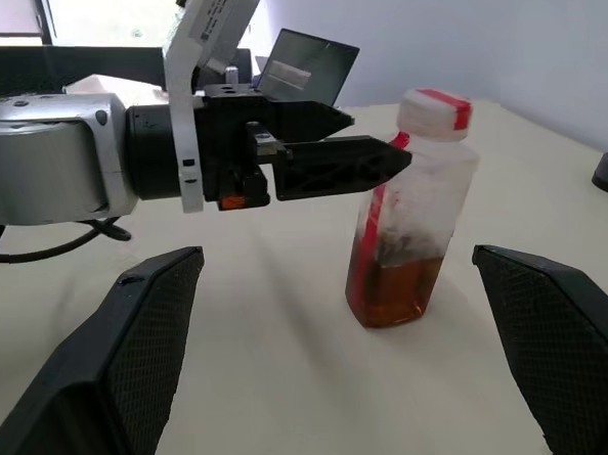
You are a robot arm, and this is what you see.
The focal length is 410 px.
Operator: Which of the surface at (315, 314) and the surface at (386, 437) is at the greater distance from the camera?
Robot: the surface at (315, 314)
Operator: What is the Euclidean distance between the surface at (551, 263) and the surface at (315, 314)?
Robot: approx. 219mm
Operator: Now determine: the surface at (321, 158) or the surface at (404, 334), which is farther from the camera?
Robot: the surface at (404, 334)
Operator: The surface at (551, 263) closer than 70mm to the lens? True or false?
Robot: false
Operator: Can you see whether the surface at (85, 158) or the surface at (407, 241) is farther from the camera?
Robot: the surface at (407, 241)
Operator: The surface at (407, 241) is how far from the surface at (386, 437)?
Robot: approx. 108mm
